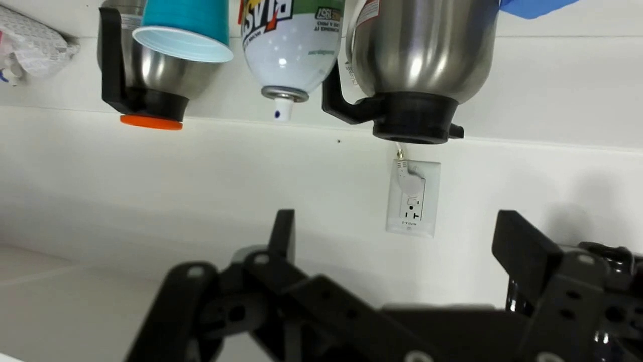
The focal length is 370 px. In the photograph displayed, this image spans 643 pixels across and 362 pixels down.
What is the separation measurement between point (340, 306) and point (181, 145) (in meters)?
0.677

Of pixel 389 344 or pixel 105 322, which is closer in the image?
pixel 389 344

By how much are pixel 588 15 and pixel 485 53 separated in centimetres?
18.1

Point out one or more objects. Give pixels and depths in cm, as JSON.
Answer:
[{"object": "wall outlet", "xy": [412, 196], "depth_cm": 57.1}]

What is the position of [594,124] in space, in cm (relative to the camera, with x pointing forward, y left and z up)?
(50.4, -36.9, 7.9)

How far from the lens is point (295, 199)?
24.93 inches

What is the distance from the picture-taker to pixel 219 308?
11.1 cm

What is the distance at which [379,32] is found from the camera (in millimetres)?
398

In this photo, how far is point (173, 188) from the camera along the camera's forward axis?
70.1cm

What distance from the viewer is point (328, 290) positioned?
3.67 inches

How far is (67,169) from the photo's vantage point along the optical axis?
30.60 inches

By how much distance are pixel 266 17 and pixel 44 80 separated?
2.687 ft

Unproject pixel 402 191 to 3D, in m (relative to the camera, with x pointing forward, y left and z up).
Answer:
(0.577, -0.123, -0.014)

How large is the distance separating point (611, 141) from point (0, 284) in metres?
0.945

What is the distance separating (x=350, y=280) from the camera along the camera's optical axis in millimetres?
602

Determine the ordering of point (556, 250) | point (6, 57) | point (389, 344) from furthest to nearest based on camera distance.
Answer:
1. point (6, 57)
2. point (556, 250)
3. point (389, 344)

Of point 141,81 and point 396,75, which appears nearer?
point 396,75

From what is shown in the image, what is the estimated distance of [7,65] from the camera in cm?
74.5
